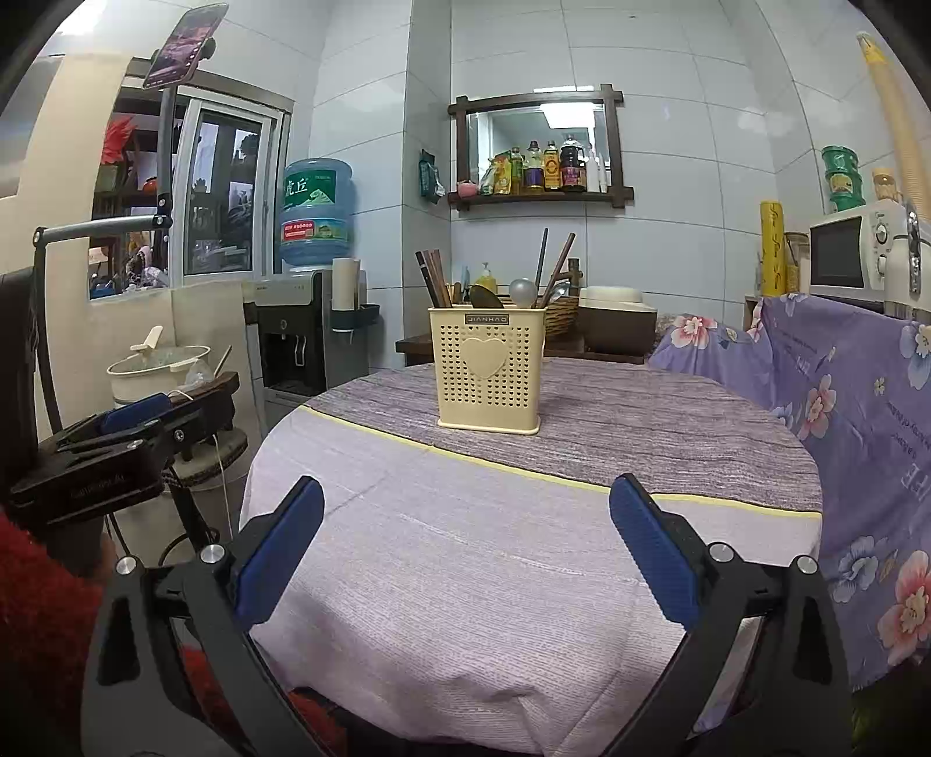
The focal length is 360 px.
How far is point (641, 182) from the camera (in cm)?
116.2
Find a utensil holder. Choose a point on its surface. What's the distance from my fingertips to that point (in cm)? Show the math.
Where the fingertips would meet: at (469, 474), depth ≈ 12.9 cm
Utensil holder: at (486, 353), depth ≈ 42.6 cm
Forward = object depth − fingertip depth = 42.6 − 12.9 = 29.7 cm
Right of the fingertips ≈ 2.2 cm
Down from the fingertips ≈ -6.3 cm
Distance = √(forward² + right² + down²) = √(29.7² + 2.2² + (-6.3)²) = 30.4 cm
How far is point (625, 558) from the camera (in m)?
0.21
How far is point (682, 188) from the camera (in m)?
1.10
